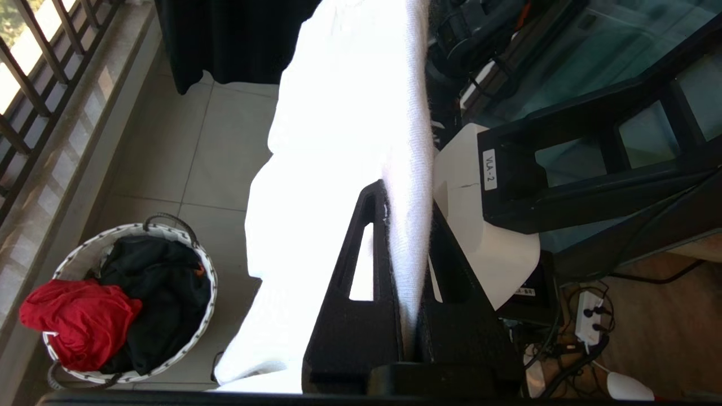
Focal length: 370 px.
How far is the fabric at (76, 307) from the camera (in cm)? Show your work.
Actual size ≈ 22.8 cm
Endpoints: (50, 280), (118, 350)
Size in the image = √((118 - 50)² + (350 - 280)²) = 98 px
Distance = focal length × actual size / size in the image = 370 × 22.8 / 98 = 86.1 cm
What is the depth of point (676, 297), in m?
1.717
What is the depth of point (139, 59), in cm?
141.0
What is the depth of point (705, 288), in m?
1.754
